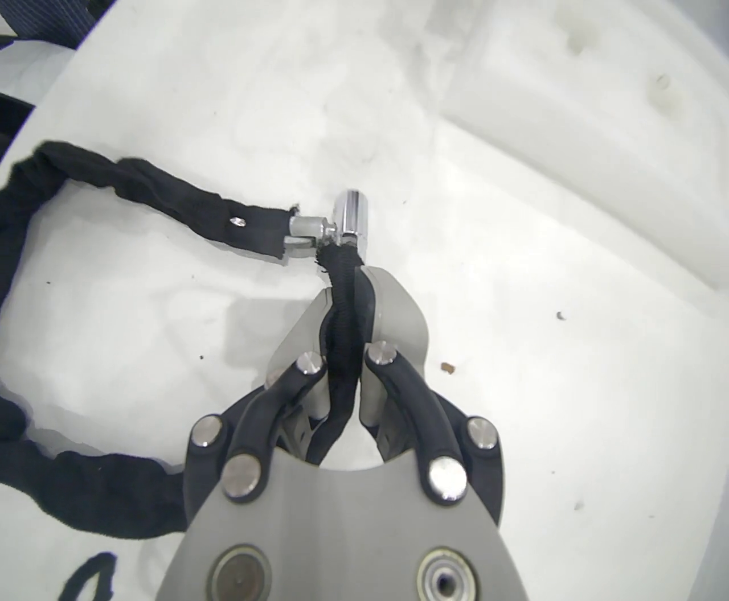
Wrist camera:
Please tell me the depth of pixel 212,403 as seen from the camera.
(a) 74 millimetres (b) 140 millimetres (c) 39 millimetres
-> (b)
How far into the scene is pixel 233,449, counting from the camera?
(a) 126 millimetres (b) 88 millimetres (c) 61 millimetres (d) 43 millimetres
-> (c)
What's the 3D distance pixel 196,145 to pixel 422,309?
(a) 335 millimetres (b) 162 millimetres
-> (b)
